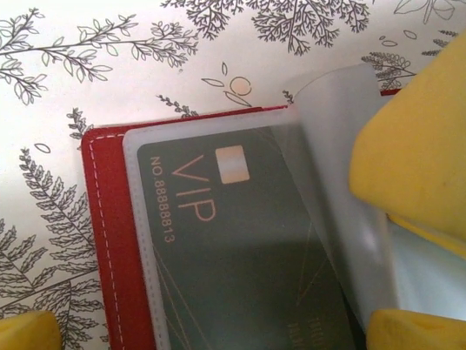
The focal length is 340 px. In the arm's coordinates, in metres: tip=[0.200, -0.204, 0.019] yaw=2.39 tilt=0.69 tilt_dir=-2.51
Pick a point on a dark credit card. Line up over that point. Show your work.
Dark credit card: pixel (234, 277)
Where the gripper would land: (225, 322)
Gap right in the image ≈ 0.002 m
Gap up in the image ≈ 0.013 m
Image right, in the arm's axes = (cos(yaw), sin(yaw)) = (cos(2.39), sin(2.39)) = (-0.731, 0.683)
Image up, in the arm's axes = (-sin(yaw), cos(yaw)) = (-0.683, -0.731)
Move = gap right × image right + gap up × image up = 0.002 × (-0.731, 0.683) + 0.013 × (-0.683, -0.731) = (-0.010, -0.008) m
Goal = tip + move = (0.200, -0.204) + (-0.010, -0.008) = (0.190, -0.212) m
Length of the move = √((-0.010)² + (-0.008)²) = 0.013 m
Lined up to begin with (within 0.02 m)? 0.013 < 0.02, so yes
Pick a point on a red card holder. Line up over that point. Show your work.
Red card holder: pixel (108, 277)
Where the gripper would land: (225, 322)
Gap right in the image ≈ -0.033 m
Gap up in the image ≈ 0.013 m
Image right, in the arm's axes = (cos(yaw), sin(yaw)) = (cos(2.39), sin(2.39)) = (-0.731, 0.683)
Image up, in the arm's axes = (-sin(yaw), cos(yaw)) = (-0.683, -0.731)
Move = gap right × image right + gap up × image up = -0.033 × (-0.731, 0.683) + 0.013 × (-0.683, -0.731) = (0.015, -0.032) m
Goal = tip + move = (0.200, -0.204) + (0.015, -0.032) = (0.215, -0.236) m
Length of the move = √(0.015² + (-0.032)²) = 0.035 m
Lined up to begin with (within 0.02 m)? 0.035 ≥ 0.02, so no
